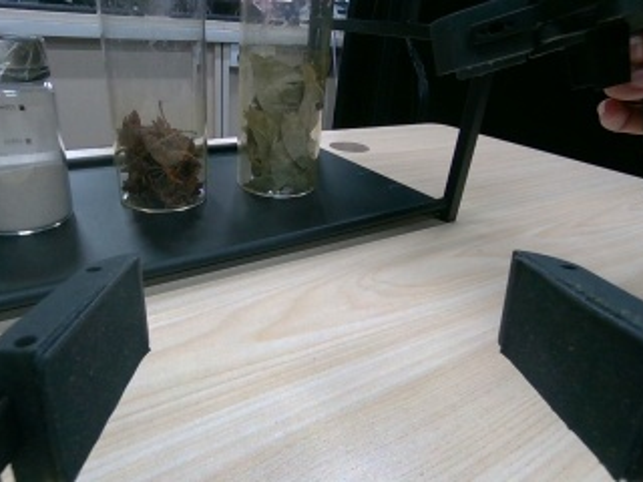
The camera is separated from the surface at (441, 254) by 299 mm.
With the surface at (173, 366) set to zero depth, the surface at (308, 81) sits at 129 mm.
In this image, the surface at (431, 364) is behind the surface at (336, 412) by roughly 31 mm.
Relative to the camera, the surface at (137, 179) sits at a depth of 281 mm.
The camera sees the surface at (45, 320) at a depth of 68 mm.
